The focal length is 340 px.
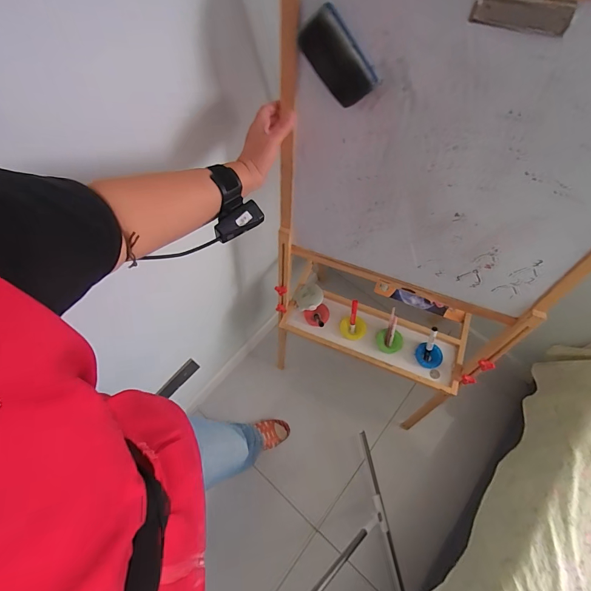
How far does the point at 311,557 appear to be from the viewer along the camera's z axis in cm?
111.9

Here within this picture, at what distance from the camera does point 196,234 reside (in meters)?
0.465

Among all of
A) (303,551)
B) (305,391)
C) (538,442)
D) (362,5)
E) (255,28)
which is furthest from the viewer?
(305,391)

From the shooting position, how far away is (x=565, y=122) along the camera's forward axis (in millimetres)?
397

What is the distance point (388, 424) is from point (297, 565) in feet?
1.751

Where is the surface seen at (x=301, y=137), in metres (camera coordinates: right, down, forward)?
(0.010, -0.248, 0.527)

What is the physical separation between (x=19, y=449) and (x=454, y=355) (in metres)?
0.904

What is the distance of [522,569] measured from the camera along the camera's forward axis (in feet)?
2.323

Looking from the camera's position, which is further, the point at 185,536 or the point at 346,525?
the point at 346,525

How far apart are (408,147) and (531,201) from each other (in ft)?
0.641

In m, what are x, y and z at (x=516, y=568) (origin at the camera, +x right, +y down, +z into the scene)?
(0.449, 0.551, 0.714)

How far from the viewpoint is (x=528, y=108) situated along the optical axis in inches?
15.84

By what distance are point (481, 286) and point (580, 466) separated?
50.2cm

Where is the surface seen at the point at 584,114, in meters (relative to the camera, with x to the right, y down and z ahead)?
(0.337, -0.211, 0.383)

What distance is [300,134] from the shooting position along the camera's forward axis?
0.522 m

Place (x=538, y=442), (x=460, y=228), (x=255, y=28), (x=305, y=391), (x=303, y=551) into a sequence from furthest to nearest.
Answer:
(x=305, y=391), (x=303, y=551), (x=538, y=442), (x=460, y=228), (x=255, y=28)

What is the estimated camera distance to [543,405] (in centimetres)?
99.6

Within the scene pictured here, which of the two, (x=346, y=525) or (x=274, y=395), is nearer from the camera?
(x=346, y=525)

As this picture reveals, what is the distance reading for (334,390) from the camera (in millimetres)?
1446

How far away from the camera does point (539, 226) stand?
513 mm

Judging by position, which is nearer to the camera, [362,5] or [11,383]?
[11,383]

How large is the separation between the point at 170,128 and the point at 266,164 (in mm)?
286

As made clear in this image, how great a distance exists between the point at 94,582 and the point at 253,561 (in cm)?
115.9
